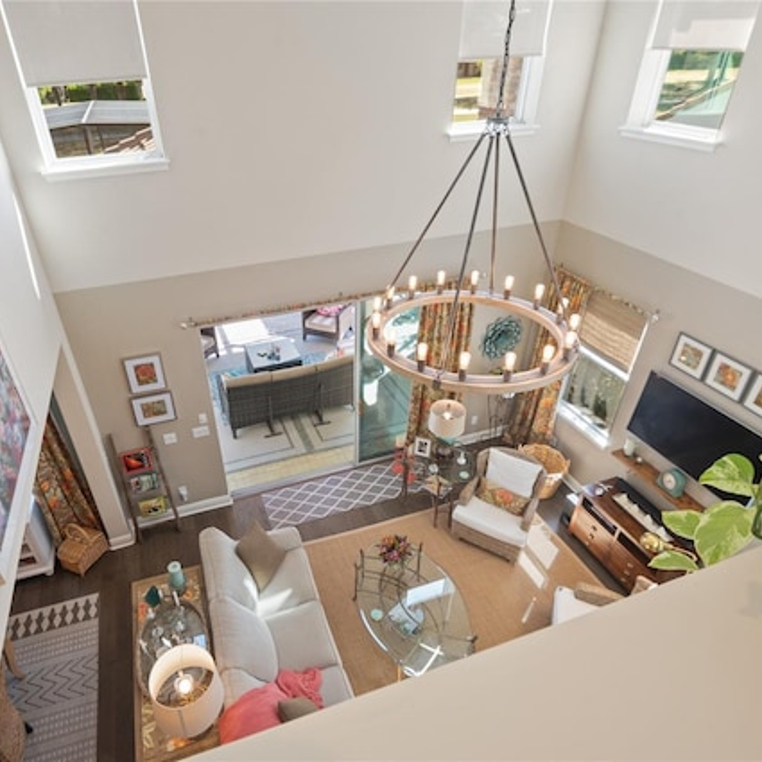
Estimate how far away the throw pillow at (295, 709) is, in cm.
345.1
